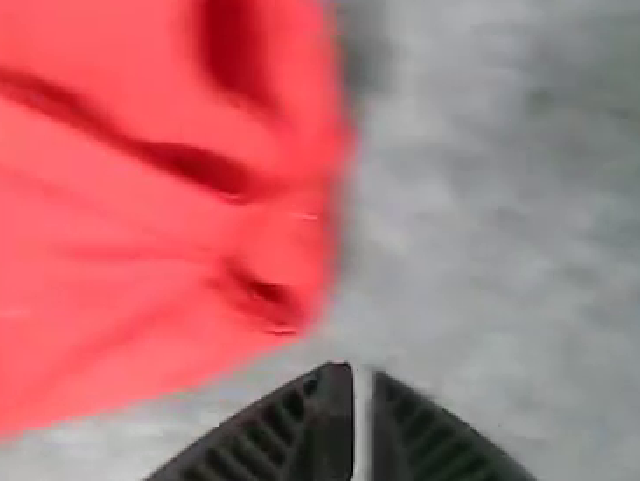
The distance from the camera to the spot at pixel column 436, row 315 comes out to 0.208 meters.
The distance from the camera to the spot at pixel column 422, row 168 comes out to 0.206 meters.
The distance from the camera to the spot at pixel column 539, row 63 comes out to 0.200 meters.
The distance from the camera to the spot at pixel column 336, row 429 comes out to 0.120 meters.
The distance from the camera to the spot at pixel column 322, row 305 comes out to 0.212 meters.
